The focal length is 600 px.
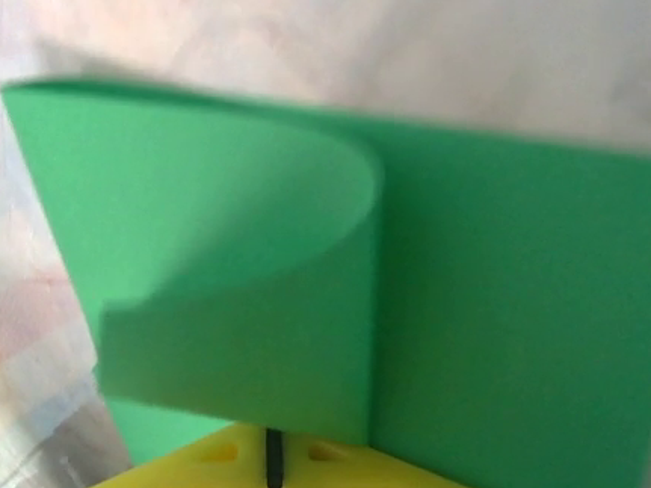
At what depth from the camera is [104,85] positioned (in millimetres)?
83

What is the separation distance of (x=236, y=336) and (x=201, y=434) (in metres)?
0.033

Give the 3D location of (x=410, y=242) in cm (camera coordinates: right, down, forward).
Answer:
(0.9, 0.0, 6.2)

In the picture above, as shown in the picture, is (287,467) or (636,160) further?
(287,467)

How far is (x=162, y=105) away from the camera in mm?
73

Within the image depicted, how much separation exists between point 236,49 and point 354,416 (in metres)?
0.048

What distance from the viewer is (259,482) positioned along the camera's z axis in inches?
2.78

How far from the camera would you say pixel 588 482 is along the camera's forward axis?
64 mm

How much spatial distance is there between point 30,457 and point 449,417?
0.611 feet

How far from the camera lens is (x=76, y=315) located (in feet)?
0.408

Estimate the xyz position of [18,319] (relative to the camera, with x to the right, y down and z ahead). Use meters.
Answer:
(-0.080, 0.020, 0.148)

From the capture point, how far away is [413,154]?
2.29 inches

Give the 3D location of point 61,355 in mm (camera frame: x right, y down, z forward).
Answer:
(-65, 28, 141)

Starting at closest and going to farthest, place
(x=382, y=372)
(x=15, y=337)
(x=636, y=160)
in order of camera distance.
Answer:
(x=636, y=160) → (x=382, y=372) → (x=15, y=337)

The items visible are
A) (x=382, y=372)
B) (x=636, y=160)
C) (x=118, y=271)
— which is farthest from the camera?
(x=118, y=271)

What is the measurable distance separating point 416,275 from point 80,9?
0.193ft

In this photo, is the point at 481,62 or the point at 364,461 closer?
the point at 481,62

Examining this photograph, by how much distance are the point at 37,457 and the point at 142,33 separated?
17.6 centimetres

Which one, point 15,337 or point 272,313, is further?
point 15,337

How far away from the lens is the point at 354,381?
0.076m

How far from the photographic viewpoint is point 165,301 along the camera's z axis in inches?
3.65

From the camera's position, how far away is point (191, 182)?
0.076 meters
